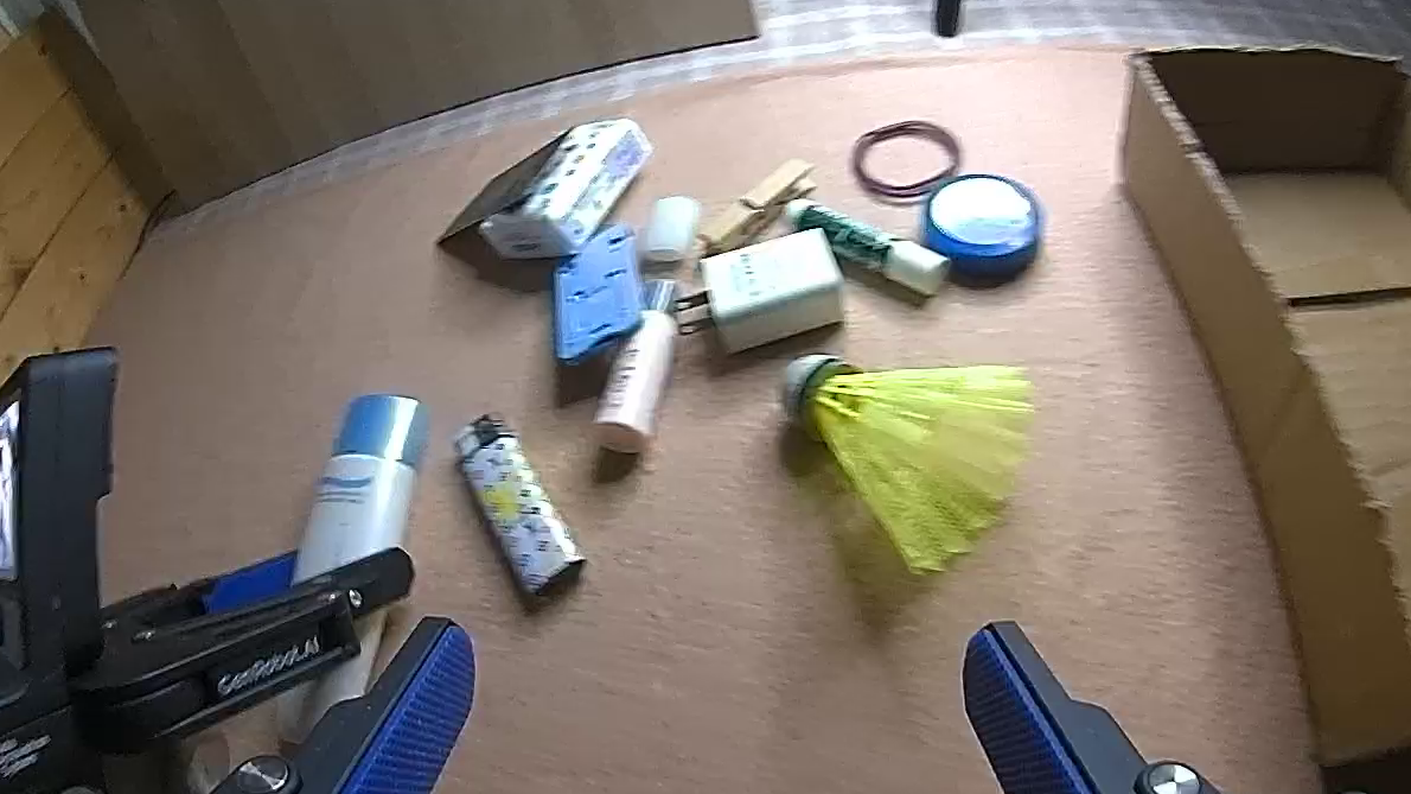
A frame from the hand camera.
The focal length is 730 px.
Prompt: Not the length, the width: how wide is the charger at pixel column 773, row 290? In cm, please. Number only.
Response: 5.1

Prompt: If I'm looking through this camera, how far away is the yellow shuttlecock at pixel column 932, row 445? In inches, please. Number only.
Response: 8.1

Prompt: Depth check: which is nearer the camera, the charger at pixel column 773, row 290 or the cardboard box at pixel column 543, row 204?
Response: charger

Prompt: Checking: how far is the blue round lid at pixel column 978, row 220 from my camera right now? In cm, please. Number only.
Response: 26.3

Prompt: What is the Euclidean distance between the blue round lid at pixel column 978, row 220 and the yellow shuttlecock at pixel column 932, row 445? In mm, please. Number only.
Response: 111

